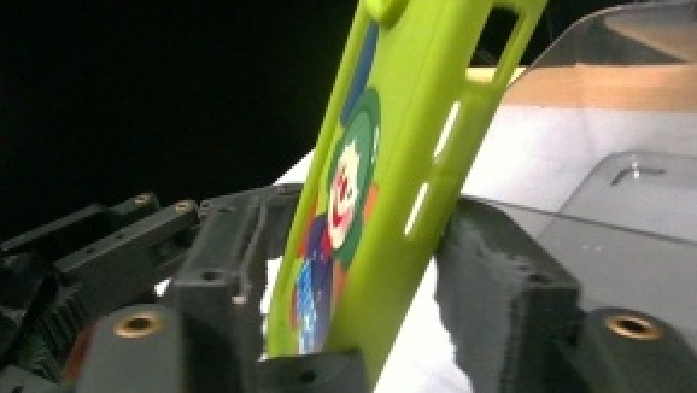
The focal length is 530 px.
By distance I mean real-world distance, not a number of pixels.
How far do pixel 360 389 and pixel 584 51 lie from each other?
0.28 meters

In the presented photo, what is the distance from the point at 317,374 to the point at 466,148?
0.155ft

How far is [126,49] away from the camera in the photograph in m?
0.85

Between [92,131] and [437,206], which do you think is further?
[92,131]

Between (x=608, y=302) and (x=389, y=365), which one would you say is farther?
(x=389, y=365)

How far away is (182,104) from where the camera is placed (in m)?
0.93

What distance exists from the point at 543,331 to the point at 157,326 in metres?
0.05

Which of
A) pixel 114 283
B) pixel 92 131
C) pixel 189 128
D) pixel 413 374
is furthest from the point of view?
pixel 189 128

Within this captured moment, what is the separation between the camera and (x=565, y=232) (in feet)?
0.66

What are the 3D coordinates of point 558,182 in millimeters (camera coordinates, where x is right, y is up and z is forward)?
(128, 9, 336)

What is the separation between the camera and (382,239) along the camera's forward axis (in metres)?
0.09

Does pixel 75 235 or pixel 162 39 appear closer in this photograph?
pixel 75 235

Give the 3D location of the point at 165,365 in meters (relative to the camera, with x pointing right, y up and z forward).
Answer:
(-0.021, -0.019, 0.058)

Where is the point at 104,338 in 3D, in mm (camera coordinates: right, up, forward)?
(-31, -18, 63)

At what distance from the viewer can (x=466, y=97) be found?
0.266ft

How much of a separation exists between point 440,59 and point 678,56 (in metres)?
0.29

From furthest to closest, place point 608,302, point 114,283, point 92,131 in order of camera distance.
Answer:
point 92,131
point 608,302
point 114,283

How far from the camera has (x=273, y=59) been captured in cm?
103.6

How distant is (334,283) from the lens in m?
0.10

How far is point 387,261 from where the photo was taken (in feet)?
0.30

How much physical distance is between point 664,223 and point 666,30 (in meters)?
0.10

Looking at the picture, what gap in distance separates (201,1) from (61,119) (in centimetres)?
32.2

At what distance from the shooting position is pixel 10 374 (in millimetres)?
111
